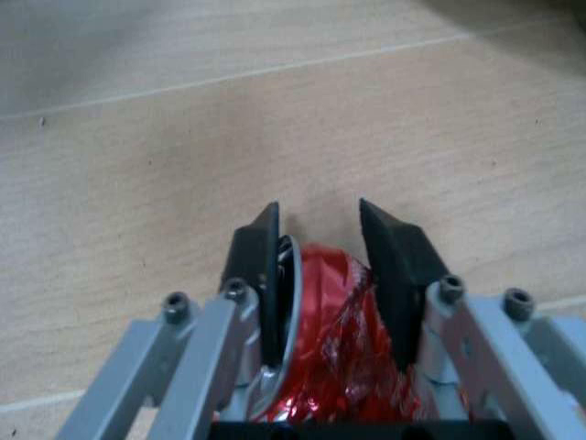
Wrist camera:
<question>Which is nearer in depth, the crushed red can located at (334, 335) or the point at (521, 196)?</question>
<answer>the crushed red can located at (334, 335)</answer>
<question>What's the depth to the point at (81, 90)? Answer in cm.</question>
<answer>20.0 cm</answer>
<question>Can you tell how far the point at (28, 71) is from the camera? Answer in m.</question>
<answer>0.209 m</answer>
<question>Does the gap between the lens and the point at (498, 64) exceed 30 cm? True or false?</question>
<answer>false</answer>
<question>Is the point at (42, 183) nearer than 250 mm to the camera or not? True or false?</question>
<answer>true</answer>
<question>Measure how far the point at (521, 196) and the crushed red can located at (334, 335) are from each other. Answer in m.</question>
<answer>0.122 m</answer>
